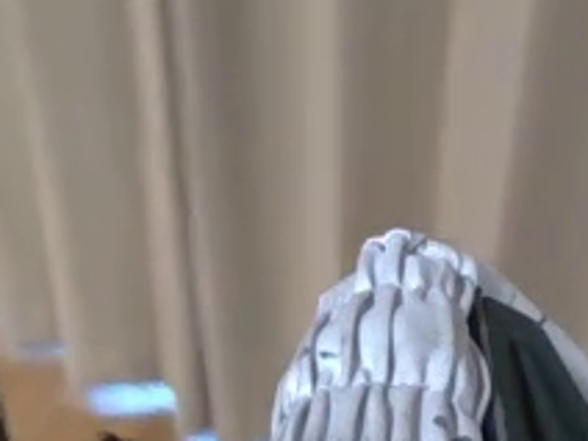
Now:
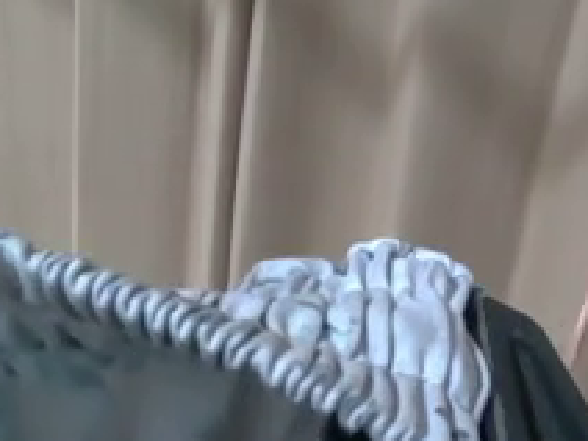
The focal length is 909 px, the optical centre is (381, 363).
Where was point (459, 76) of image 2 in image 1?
out of view
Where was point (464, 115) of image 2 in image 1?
out of view
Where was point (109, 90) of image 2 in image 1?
out of view
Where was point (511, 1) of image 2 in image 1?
out of view
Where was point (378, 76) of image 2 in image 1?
out of view
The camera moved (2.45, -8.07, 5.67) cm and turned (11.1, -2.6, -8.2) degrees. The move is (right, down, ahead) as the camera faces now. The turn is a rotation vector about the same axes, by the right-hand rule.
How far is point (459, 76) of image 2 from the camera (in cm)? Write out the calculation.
Match in image 1: out of view, so can't triangulate
Estimated depth ≈ 70.4 cm
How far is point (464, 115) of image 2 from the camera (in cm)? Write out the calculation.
Match in image 1: out of view, so can't triangulate
Estimated depth ≈ 71.1 cm
